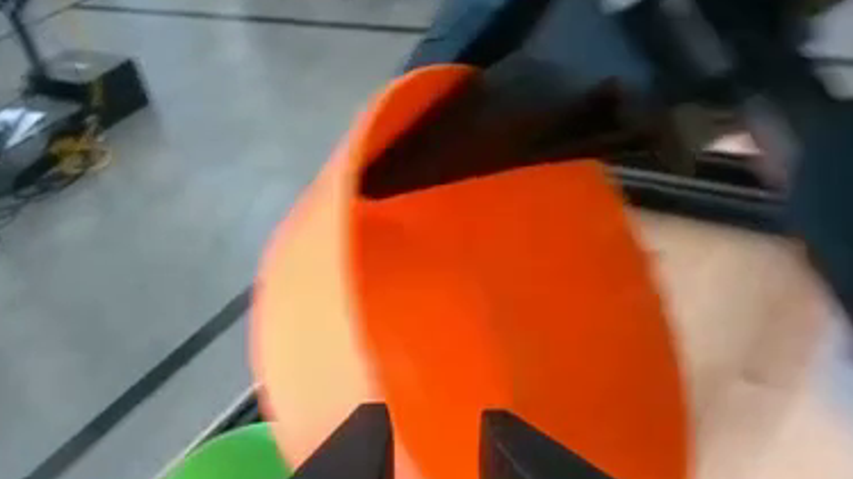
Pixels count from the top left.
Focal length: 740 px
Would the centre of the photo get closer to the green bowl at (233, 473) if the green bowl at (233, 473) were nudged slightly leftward?
no
Nudging the green bowl at (233, 473) so it sits further from the image's vertical centre line means moving it which way, left or right?
left
